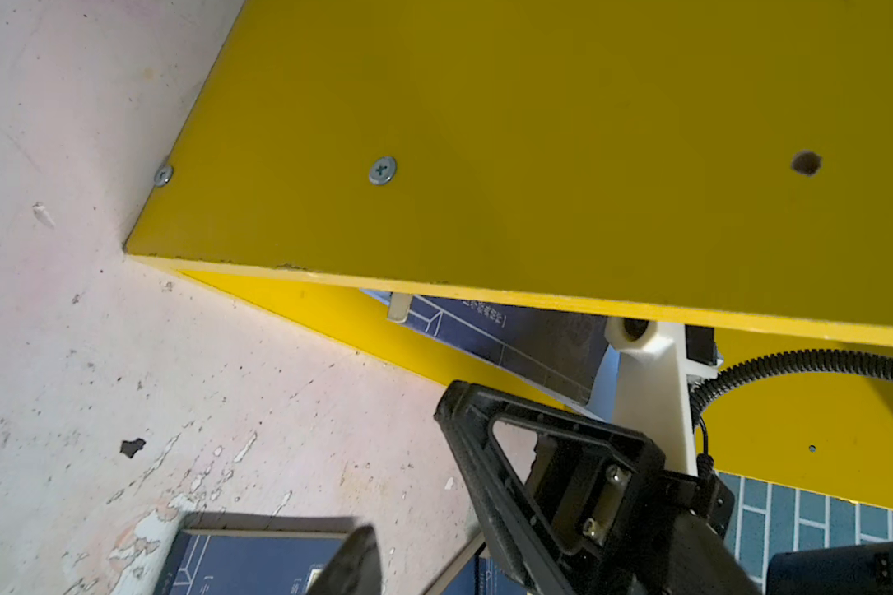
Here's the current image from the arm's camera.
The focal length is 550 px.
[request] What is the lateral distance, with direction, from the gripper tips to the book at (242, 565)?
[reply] 0.145 m left
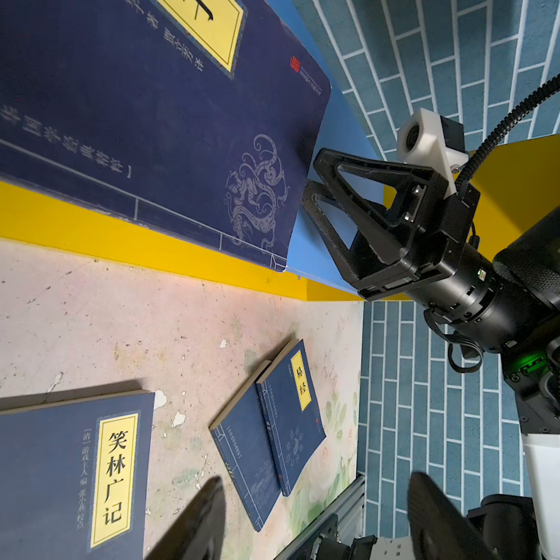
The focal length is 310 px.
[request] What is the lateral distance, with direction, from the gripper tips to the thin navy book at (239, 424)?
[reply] 0.093 m left
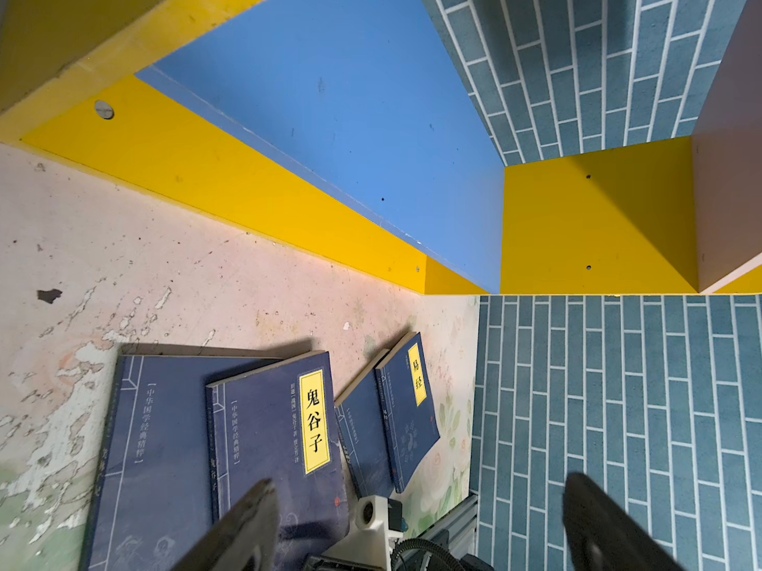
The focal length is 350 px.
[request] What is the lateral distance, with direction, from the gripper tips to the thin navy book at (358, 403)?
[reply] 0.073 m left
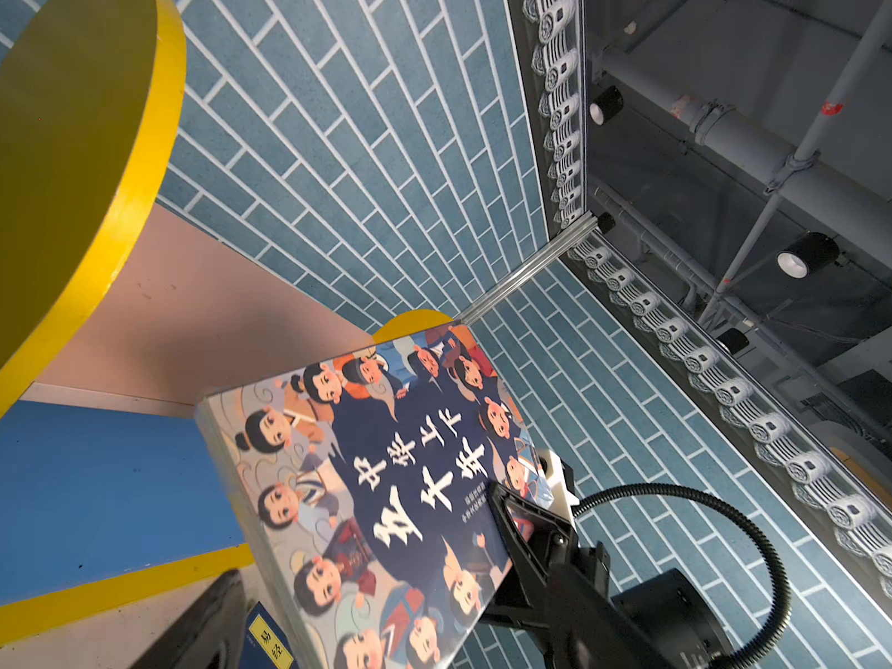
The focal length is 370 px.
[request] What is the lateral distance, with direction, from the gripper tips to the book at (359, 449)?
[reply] 0.018 m left
